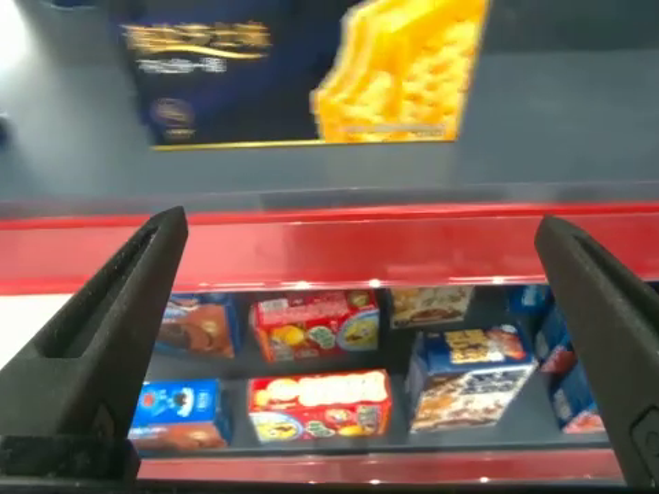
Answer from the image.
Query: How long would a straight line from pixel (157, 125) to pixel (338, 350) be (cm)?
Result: 39.6 cm
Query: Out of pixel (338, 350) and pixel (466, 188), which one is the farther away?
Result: Pixel (338, 350)
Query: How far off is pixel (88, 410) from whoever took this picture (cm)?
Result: 7.4 cm
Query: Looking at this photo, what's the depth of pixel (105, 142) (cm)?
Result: 22.7 cm
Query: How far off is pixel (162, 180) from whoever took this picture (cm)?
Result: 20.8 cm
